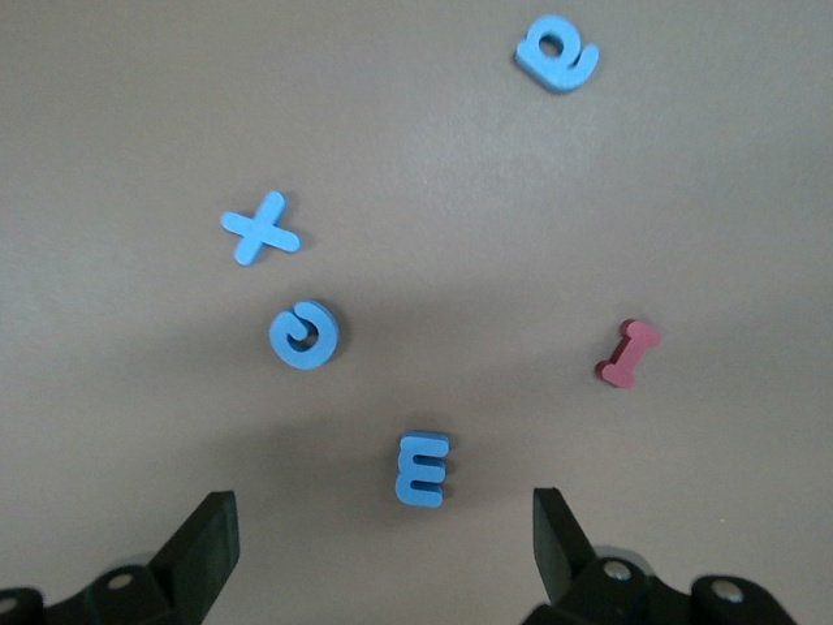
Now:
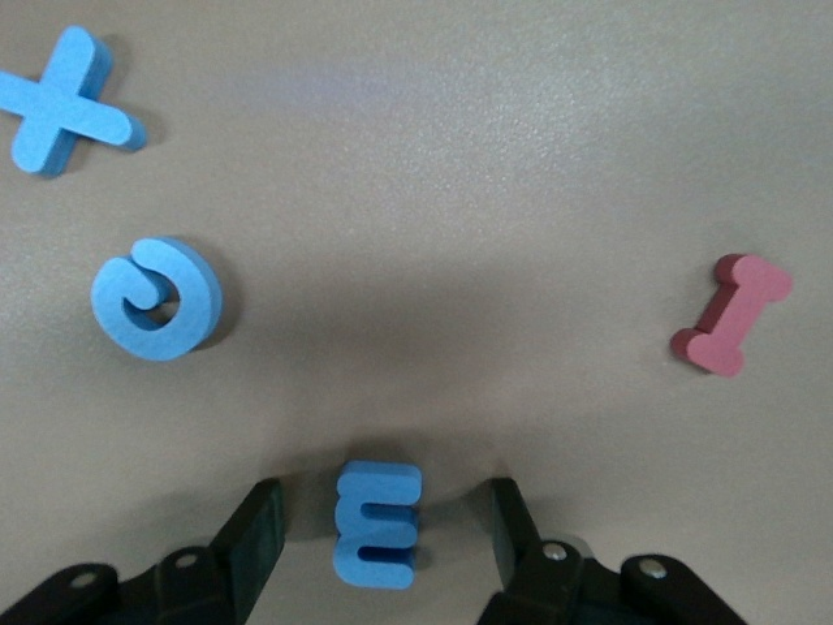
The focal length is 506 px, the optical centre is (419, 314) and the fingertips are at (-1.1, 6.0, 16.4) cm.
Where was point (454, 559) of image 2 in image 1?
[466, 492]
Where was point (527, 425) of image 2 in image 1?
[511, 414]
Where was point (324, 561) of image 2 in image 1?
[389, 487]
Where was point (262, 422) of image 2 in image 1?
[357, 405]
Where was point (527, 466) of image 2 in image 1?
[510, 438]
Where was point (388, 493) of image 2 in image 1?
[429, 449]
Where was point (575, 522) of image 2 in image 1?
[539, 473]
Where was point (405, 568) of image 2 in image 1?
[437, 495]
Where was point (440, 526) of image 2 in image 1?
[458, 471]
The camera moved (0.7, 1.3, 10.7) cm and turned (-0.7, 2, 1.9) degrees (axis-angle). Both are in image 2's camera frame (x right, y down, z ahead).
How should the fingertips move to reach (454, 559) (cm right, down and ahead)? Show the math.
In image 1: (466, 492)
Lens distortion: small
Without the rotation = (466, 492) rotated by (0.7, -2, -1.9) degrees = (454, 483)
Parallax in y = 483 - 559 = -76 px
Pixels from centre = 483 - 314 = 169 px
Depth = (focal length * move down - pixels from centre * move ahead) / parallax = (506 * 1.3 - 169 * 10.7) / (-76) = (657.8 - 1808.3) / (-76) = -1150.5 / (-76) = 15.1 cm
Right of the camera = (x - centre x) * depth / focal length = (454 - 419) * 15.1 / 506 = 1.0 cm
Down from the camera = (y - centre y) * depth / focal length = (559 - 314) * 15.1 / 506 = 7.3 cm
From the fingertips = (right, down, depth) - fingertips = (1.0, 7.3, 15.1) - (-1.1, 6.0, 16.4) = (2.1, 1.3, -1.3) cm
Between the fingers? maybe
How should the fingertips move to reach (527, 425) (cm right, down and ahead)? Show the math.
In image 1: (511, 414)
Lens distortion: small
Without the rotation = (511, 414) rotated by (0.7, -2, -1.9) degrees = (496, 404)
Parallax in x = 496 - 527 = -31 px
Pixels from centre = 496 - 419 = 77 px
Depth = (focal length * move right - pixels from centre * move ahead) / parallax = (506 * 0.7 - 77 * 10.7) / (-31) = (354.2 - 823.9) / (-31) = -469.7 / (-31) = 15.2 cm
Right of the camera = (x - centre x) * depth / focal length = (527 - 419) * 15.2 / 506 = 3.2 cm
Down from the camera = (y - centre y) * depth / focal length = (425 - 314) * 15.2 / 506 = 3.3 cm
From the fingertips = (right, down, depth) - fingertips = (3.2, 3.3, 15.2) - (-1.1, 6.0, 16.4) = (4.3, -2.7, -1.2) cm
Between the fingers? no
